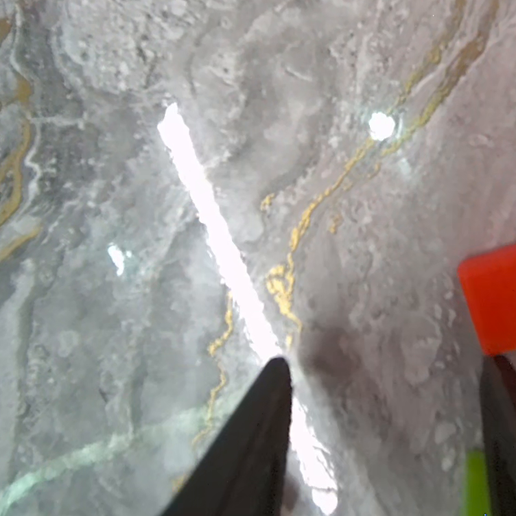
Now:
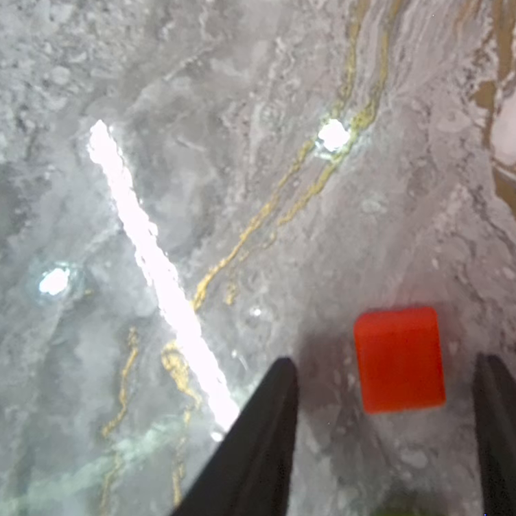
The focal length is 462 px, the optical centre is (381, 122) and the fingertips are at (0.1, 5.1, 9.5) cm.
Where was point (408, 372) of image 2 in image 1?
out of view
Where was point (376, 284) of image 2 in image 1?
[481, 219]
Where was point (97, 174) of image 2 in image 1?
[209, 102]
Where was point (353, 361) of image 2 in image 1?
[455, 295]
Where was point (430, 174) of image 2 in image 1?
out of view
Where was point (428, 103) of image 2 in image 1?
out of view
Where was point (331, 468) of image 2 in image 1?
[429, 402]
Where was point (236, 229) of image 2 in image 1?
[341, 159]
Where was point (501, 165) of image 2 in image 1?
out of view
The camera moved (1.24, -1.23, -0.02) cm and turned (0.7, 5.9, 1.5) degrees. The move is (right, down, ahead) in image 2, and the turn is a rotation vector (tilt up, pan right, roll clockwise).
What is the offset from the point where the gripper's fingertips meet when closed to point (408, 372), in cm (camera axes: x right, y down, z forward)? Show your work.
Same point in image 1: out of view, so can't triangulate
Depth ~ 9.2 cm
Right of the camera ~ 0.5 cm
Down from the camera ~ 4.6 cm
From the fingertips = (right, down, depth) - fingertips = (0.5, 4.6, 9.2) - (0.1, 5.1, 9.5) = (0.4, -0.5, -0.3) cm
If I closed now, would that point be between the fingertips? yes
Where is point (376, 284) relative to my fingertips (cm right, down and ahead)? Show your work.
Same point in image 1: (481, 219)
Lens distortion: small, but non-square pixels can throw off triangulation
Depth ~ 9.8 cm
Right of the camera ~ -0.1 cm
Down from the camera ~ 3.2 cm
From the fingertips = (right, down, depth) - fingertips = (-0.1, 3.2, 9.8) - (0.1, 5.1, 9.5) = (-0.2, -1.9, 0.3) cm
If I closed now, would that point be between the fingertips? maybe
